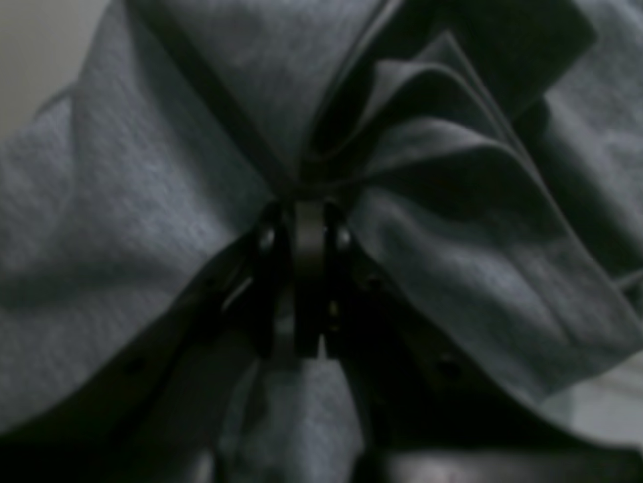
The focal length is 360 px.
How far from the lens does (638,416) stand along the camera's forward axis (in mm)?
159

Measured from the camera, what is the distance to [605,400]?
0.157 meters

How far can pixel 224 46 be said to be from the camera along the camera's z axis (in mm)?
108

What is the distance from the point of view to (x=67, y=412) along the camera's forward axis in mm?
50

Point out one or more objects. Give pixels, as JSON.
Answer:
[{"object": "T-shirt", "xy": [97, 201]}]
